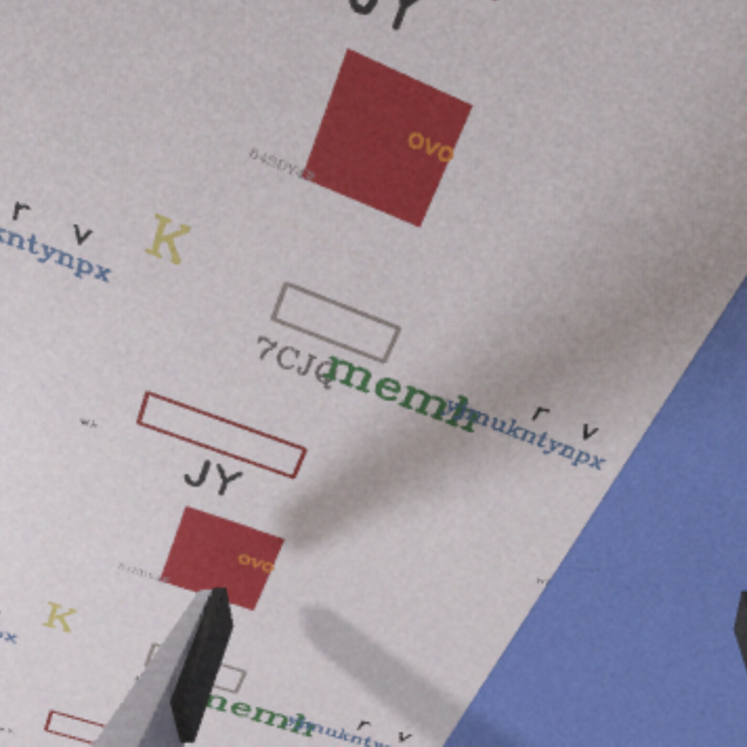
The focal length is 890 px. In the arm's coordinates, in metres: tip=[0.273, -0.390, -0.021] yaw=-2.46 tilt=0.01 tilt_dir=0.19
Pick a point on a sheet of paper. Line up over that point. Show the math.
Sheet of paper: at (265, 328)
Spot straight below the gripper: (484, 568)
Gap right in the image ~ -0.035 m
Gap up in the image ~ 0.048 m
Image right, in the arm's axes = (cos(yaw), sin(yaw)) = (cos(-2.46), sin(-2.46)) = (-0.777, -0.630)
Image up, in the arm's axes = (-sin(yaw), cos(yaw)) = (0.630, -0.777)
Move = gap right * image right + gap up * image up = -0.035 * (-0.777, -0.630) + 0.048 * (0.630, -0.777) = (0.057, -0.015) m
New position = tip + move = (0.273, -0.390) + (0.057, -0.015) = (0.330, -0.405) m
Distance to move = sqrt(0.057**2 + (-0.015)**2) = 0.059 m
Lined up before the move (within 0.02 m)? 0.059 >= 0.02, so no
